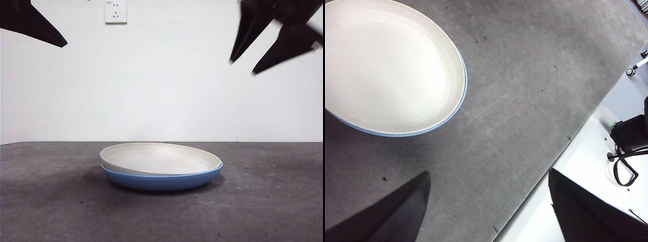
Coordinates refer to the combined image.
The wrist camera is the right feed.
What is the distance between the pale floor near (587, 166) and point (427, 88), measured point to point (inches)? 12.5 in
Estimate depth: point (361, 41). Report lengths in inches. 11.3 in
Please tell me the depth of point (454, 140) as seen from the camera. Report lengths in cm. 33.4 cm
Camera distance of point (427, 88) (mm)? 321 mm
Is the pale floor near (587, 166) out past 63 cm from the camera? No
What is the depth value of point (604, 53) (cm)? 59.6 cm
